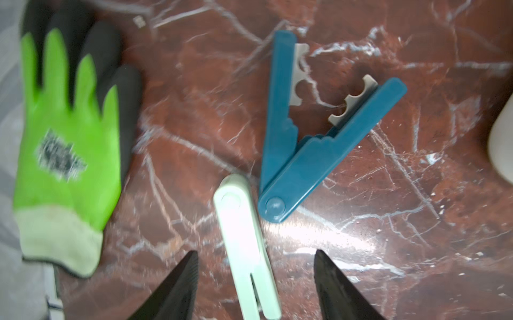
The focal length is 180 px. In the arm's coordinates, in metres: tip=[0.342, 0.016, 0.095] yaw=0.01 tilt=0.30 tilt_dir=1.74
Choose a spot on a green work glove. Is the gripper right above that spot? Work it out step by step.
Green work glove: at (82, 95)
Going straight down, the gripper lands at: (258, 210)
Gap right in the picture ≈ -0.143 m
Gap up in the picture ≈ 0.088 m
Picture right, in the arm's axes = (cos(yaw), sin(yaw)) = (cos(0.01), sin(0.01)) = (1.000, 0.010)
Picture up, in the arm's axes = (-sin(yaw), cos(yaw)) = (-0.010, 1.000)
Move = gap right · picture right + gap up · picture up = -0.143 · (1.000, 0.010) + 0.088 · (-0.010, 1.000) = (-0.144, 0.087) m
Goal = tip + move = (0.342, 0.016) + (-0.144, 0.087) = (0.198, 0.103) m
Distance to move = √((-0.144)² + 0.087²) = 0.168 m
Lined up (within 0.02 m)? 0.168 ≥ 0.02, so no
